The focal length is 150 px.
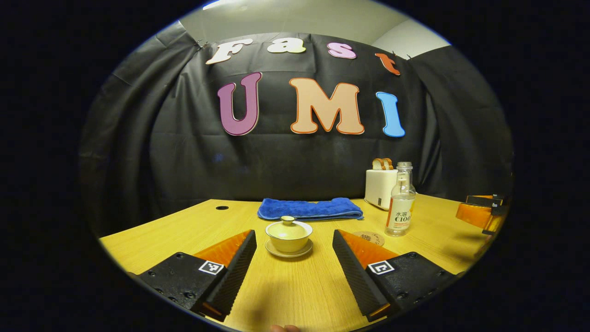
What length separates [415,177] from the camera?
2.105 ft

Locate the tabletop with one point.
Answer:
[286,290]

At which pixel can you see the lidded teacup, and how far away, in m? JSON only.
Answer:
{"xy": [288, 232], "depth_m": 0.228}

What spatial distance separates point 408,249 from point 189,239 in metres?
0.466

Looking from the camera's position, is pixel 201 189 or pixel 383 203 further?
pixel 201 189

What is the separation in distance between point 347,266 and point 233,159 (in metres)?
0.629

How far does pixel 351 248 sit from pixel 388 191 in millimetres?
421

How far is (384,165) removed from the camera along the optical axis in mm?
505

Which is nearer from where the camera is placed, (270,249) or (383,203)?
(270,249)

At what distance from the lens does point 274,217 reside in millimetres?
416

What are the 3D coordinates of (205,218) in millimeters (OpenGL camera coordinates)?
(-296, -178, -384)

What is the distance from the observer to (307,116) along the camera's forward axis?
22.70 inches

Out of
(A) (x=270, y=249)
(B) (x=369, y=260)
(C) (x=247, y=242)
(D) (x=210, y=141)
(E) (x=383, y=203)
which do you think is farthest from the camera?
(D) (x=210, y=141)

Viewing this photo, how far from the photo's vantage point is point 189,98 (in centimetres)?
53.4

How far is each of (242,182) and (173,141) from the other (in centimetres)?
42.5

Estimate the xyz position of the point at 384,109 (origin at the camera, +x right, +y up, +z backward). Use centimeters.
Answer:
(43.5, 34.3, -60.1)

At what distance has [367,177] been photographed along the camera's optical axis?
0.603 meters

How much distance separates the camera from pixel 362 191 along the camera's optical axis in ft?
2.138

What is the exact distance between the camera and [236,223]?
0.377 metres
